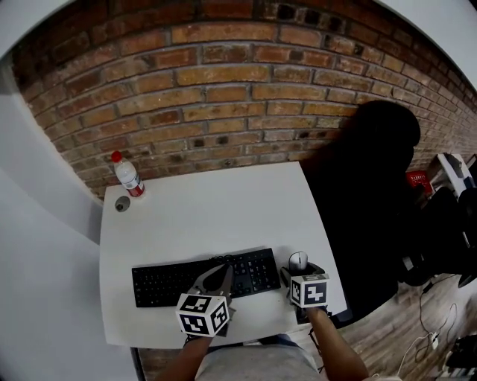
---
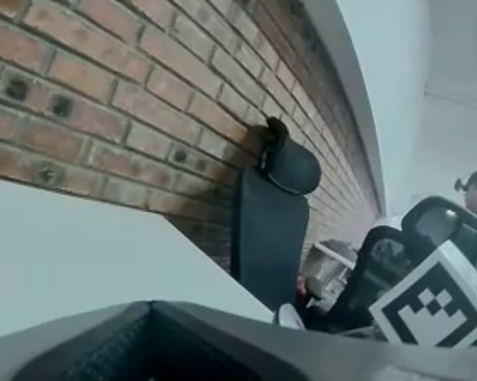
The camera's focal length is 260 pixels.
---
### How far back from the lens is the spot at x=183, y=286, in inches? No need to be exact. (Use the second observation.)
14

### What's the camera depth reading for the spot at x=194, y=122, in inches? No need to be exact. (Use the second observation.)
22

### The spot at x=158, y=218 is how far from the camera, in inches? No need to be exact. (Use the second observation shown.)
22

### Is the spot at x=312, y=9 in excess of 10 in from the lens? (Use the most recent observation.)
yes

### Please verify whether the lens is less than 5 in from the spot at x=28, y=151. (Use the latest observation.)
no

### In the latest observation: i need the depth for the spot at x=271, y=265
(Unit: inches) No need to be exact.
27

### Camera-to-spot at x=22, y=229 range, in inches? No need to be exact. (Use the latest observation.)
9

